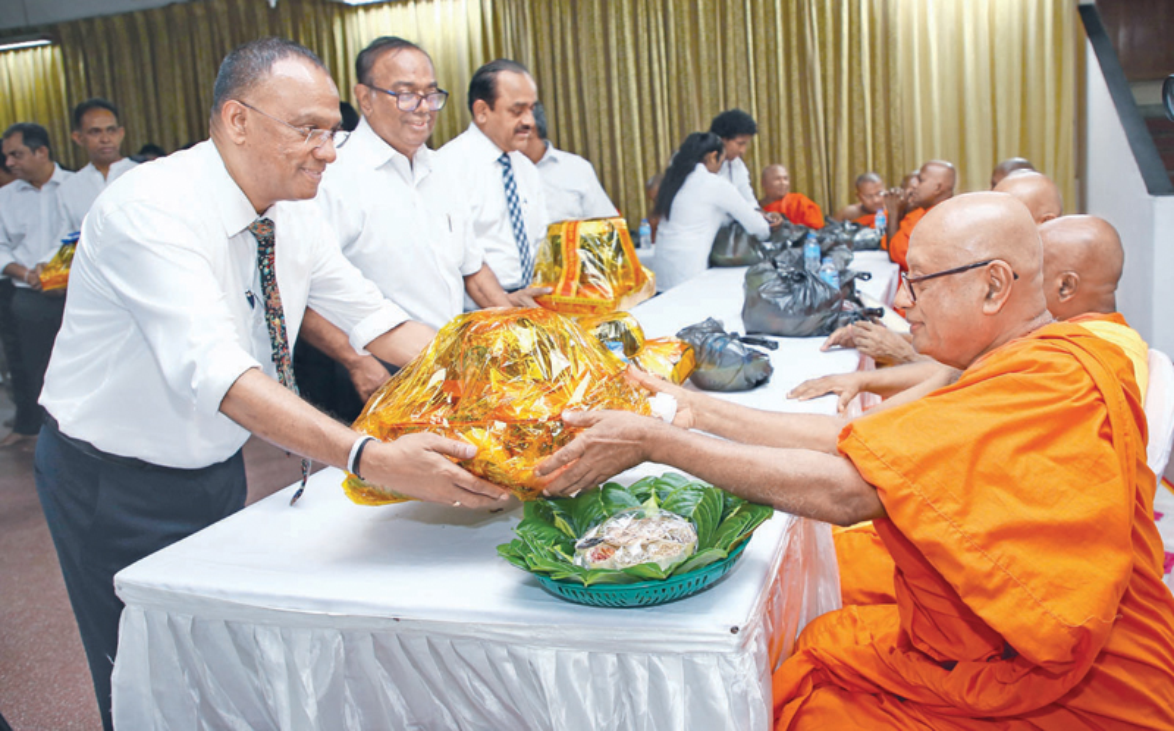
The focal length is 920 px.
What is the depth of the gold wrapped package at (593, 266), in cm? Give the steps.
Edge pixels: (532, 281), (655, 280)
Real span ≈ 33.3 cm
Span in pixels = √((655 - 532)² + (281 - 280)²) = 123 px
Distance = focal length × real span / span in pixels = 920 × 33.3 / 123 = 249.1 cm
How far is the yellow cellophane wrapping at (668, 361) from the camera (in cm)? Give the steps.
Edge pixels: (642, 347), (695, 370)
Real span ≈ 12.8 cm
Span in pixels = √((695 - 642)² + (370 - 347)²) = 58 px
Distance = focal length × real span / span in pixels = 920 × 12.8 / 58 = 203.0 cm
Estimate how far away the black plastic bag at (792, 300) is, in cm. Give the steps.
Edge pixels: (744, 300), (842, 300)
Real span ≈ 28.7 cm
Span in pixels = 842 - 744 = 98 px
Distance = focal length × real span / span in pixels = 920 × 28.7 / 98 = 269.4 cm
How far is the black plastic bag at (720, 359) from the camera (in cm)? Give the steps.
Edge pixels: (688, 343), (777, 343)
Real span ≈ 20.4 cm
Span in pixels = 777 - 688 = 89 px
Distance = focal length × real span / span in pixels = 920 × 20.4 / 89 = 210.9 cm
